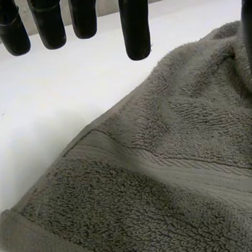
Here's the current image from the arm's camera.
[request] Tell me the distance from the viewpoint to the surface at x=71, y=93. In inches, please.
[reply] 13.9 in
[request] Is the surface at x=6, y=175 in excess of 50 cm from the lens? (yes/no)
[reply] no
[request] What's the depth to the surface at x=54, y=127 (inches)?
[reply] 11.8 in
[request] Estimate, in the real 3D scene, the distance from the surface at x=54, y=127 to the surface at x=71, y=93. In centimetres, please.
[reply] 7.0 cm
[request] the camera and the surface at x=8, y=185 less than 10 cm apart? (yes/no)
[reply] no
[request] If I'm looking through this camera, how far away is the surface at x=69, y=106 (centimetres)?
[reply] 32.9 cm
